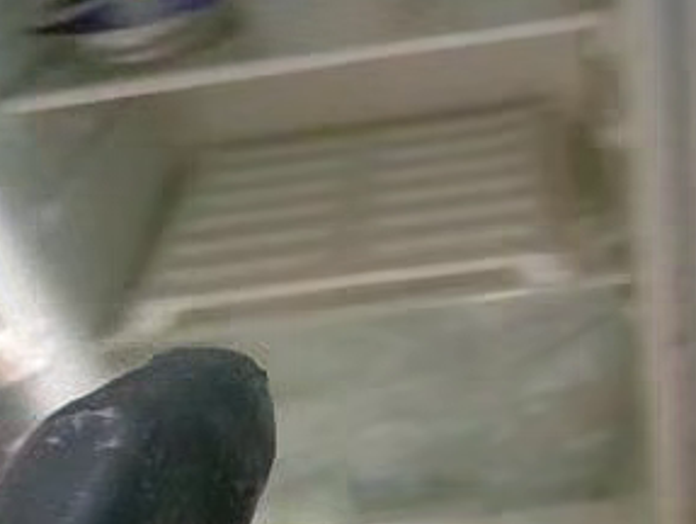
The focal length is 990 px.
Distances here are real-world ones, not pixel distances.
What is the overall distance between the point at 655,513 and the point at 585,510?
2.84 inches

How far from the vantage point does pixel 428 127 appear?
865mm

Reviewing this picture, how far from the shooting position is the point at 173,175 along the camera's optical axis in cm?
88.4

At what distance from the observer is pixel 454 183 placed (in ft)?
2.561

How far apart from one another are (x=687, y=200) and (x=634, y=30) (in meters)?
0.104

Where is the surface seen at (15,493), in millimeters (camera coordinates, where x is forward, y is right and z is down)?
(71, -22, 16)

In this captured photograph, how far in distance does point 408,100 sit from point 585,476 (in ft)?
1.178

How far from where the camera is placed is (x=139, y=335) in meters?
0.712

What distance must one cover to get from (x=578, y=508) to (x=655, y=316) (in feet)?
0.830

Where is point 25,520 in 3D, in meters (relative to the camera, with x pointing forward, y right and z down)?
(0.068, -0.021, 0.017)

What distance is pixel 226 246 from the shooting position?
76.5cm

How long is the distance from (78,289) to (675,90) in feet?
1.376

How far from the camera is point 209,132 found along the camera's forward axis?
3.008 feet

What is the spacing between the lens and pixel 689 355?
1.806ft

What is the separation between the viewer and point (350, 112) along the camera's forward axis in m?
0.891

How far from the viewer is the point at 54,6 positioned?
2.296 ft

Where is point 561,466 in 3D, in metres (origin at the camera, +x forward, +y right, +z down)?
(0.769, 0.172, 0.164)
